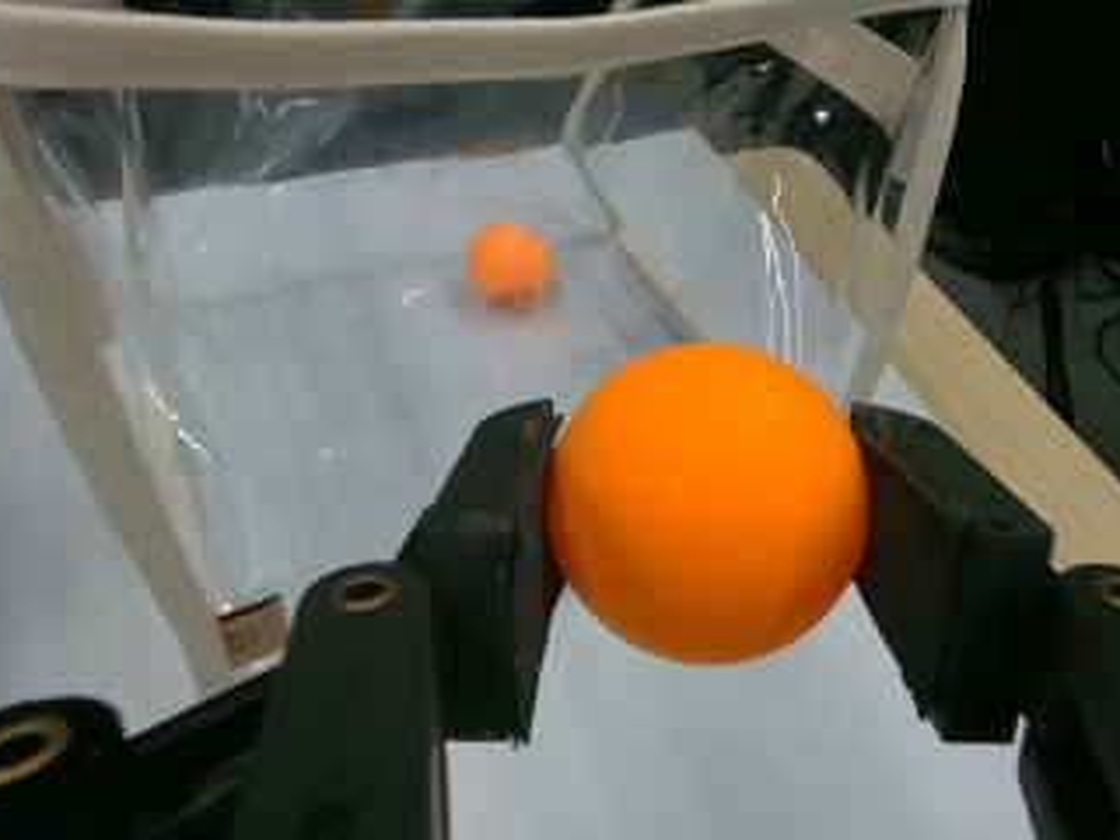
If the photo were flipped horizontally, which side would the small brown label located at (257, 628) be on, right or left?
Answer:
right
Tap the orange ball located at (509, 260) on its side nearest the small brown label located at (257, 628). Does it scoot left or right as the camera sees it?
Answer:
right
